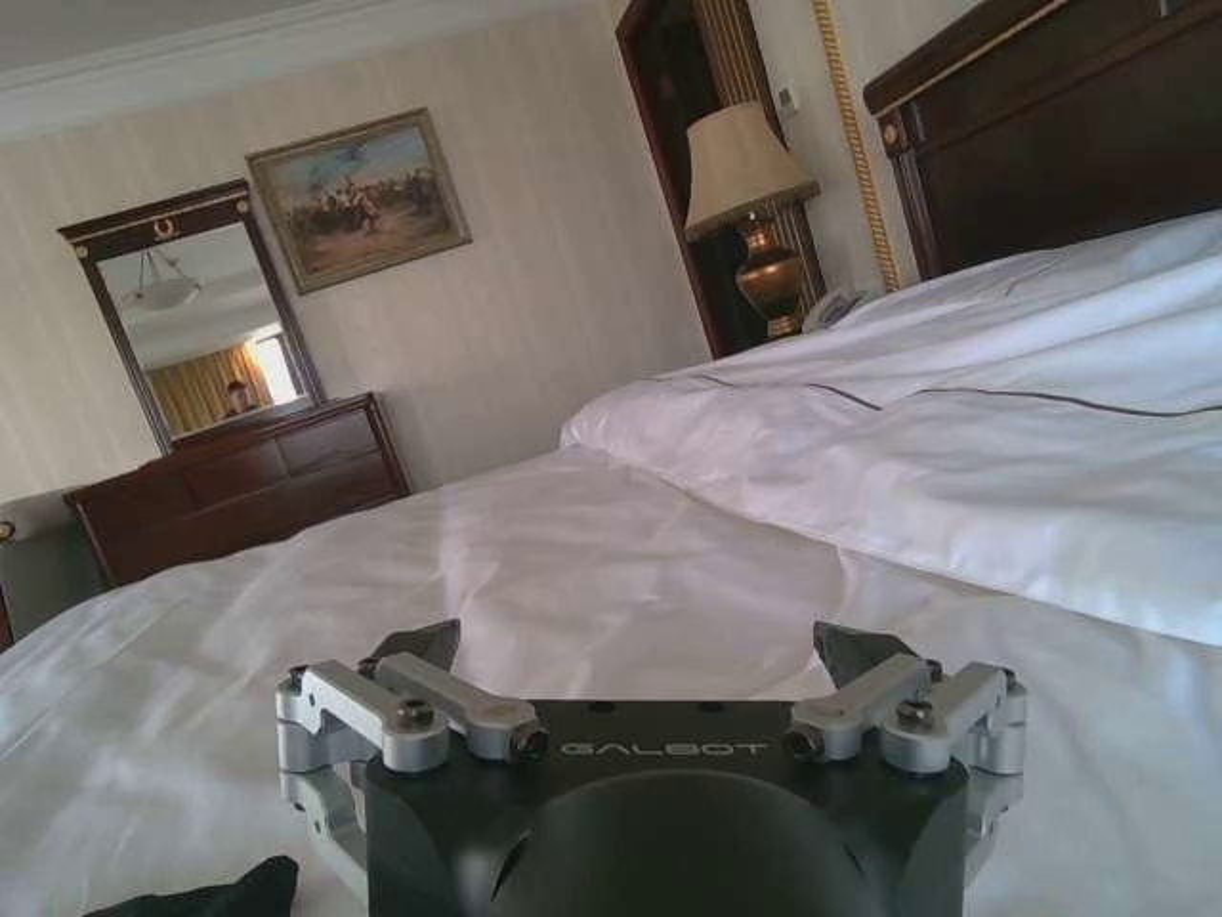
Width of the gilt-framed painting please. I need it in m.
0.8 meters
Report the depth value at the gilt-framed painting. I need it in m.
3.3 meters
